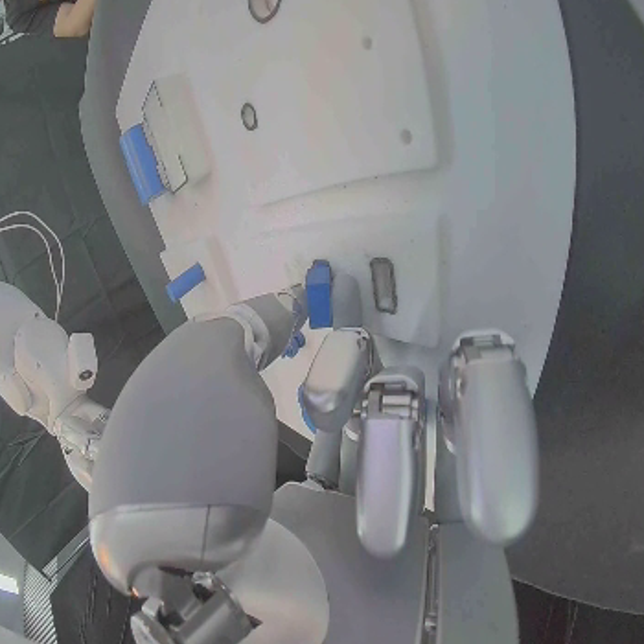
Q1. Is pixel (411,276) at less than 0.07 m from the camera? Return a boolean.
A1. false

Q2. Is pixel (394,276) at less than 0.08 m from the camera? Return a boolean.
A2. false

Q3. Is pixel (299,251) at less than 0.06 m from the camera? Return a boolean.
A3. false

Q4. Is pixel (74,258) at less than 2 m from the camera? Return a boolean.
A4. true

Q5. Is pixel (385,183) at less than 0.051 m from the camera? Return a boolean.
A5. false

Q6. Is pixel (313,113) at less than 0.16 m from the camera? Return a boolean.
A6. true

